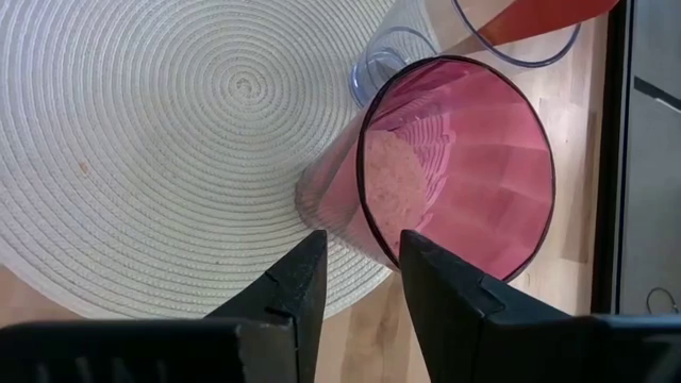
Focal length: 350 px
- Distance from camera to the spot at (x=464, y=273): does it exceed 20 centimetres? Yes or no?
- No.
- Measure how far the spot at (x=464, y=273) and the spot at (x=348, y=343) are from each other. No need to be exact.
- ~22 centimetres
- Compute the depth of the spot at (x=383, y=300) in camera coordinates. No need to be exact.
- Around 29 centimetres.
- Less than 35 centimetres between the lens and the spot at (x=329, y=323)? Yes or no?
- Yes.
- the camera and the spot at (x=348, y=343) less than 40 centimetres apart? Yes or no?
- Yes.
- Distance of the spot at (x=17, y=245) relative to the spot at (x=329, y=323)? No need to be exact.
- About 21 centimetres, straight-line.
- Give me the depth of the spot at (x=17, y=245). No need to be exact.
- Approximately 21 centimetres.
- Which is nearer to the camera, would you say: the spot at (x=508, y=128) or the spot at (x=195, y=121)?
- The spot at (x=508, y=128) is the nearer one.
